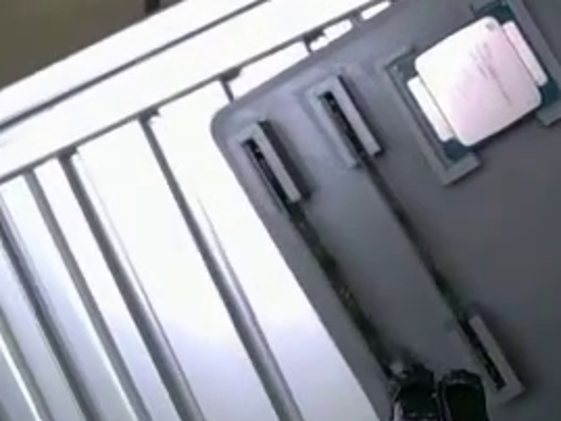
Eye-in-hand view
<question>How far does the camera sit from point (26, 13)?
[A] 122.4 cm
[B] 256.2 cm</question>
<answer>A</answer>
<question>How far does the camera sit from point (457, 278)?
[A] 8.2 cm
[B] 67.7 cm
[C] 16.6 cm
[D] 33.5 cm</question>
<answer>D</answer>
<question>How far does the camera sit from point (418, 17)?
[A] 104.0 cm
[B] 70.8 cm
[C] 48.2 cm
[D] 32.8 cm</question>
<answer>D</answer>
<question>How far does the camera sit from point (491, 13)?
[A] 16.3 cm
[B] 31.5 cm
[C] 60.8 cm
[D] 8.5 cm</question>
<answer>B</answer>
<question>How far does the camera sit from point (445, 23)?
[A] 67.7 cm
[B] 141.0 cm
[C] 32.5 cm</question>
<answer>C</answer>
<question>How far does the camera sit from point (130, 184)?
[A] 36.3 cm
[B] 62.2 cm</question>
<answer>A</answer>
